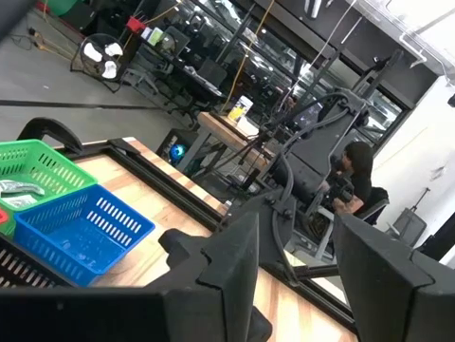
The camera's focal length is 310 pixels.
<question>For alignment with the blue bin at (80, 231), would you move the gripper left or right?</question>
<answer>It's left for the blue bin at (80, 231).</answer>
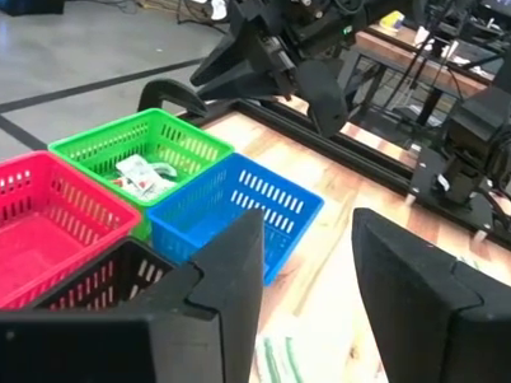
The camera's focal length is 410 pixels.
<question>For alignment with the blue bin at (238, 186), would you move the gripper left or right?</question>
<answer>It's left for the blue bin at (238, 186).</answer>
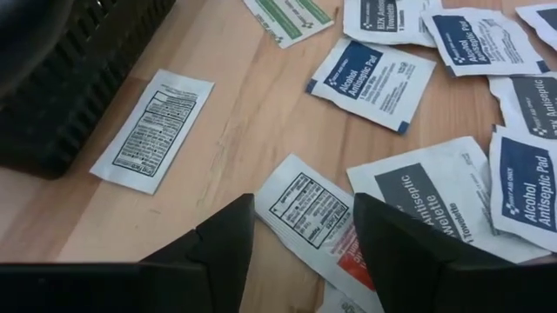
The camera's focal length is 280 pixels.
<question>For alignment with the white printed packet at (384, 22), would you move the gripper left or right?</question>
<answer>It's right for the white printed packet at (384, 22).</answer>
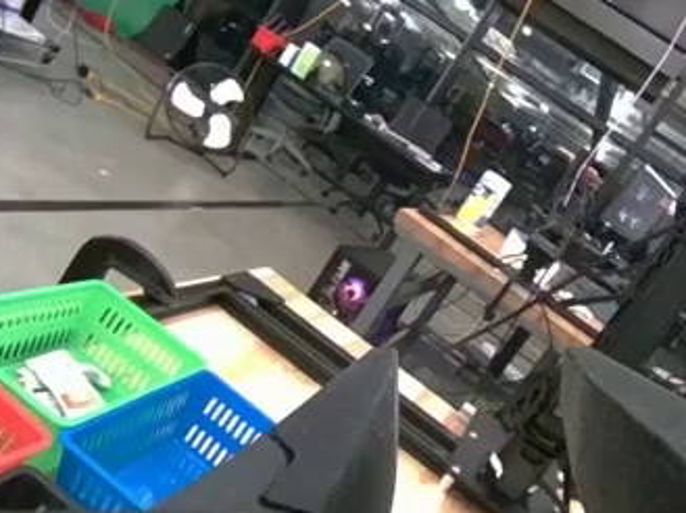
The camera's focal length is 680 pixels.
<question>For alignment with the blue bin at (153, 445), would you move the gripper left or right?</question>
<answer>It's left for the blue bin at (153, 445).</answer>
